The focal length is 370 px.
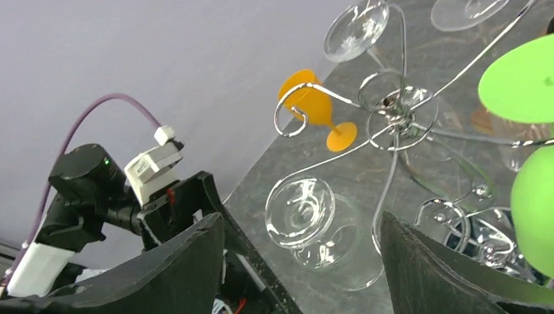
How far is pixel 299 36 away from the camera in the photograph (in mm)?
942

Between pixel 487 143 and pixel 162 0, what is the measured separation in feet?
2.184

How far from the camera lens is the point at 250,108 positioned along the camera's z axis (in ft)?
3.108

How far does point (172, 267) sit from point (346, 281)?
53.8 centimetres

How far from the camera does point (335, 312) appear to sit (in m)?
0.569

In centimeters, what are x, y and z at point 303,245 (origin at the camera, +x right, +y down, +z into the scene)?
(1.9, 6.4, 26.1)

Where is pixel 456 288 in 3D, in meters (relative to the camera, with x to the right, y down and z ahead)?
(0.036, 0.027, 0.070)

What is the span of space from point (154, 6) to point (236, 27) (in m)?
0.178

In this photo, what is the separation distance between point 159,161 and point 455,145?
1.511 feet

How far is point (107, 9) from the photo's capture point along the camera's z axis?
0.733 metres

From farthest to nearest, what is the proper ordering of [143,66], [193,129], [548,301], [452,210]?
1. [193,129]
2. [143,66]
3. [452,210]
4. [548,301]

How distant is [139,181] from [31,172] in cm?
48.1

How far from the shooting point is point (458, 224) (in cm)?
51.4

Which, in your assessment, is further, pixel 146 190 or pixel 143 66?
pixel 143 66

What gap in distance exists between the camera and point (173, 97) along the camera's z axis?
2.776ft

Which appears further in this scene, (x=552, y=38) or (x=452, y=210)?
(x=452, y=210)

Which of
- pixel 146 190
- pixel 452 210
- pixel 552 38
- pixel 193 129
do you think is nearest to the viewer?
pixel 552 38

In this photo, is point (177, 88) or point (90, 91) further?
point (177, 88)

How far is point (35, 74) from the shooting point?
71.5cm

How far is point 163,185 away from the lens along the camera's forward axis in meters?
0.448

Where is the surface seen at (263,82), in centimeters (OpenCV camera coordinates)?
(-3.2, -18.5, 94.1)

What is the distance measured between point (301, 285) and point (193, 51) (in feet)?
1.792

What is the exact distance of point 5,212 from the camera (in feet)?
2.533
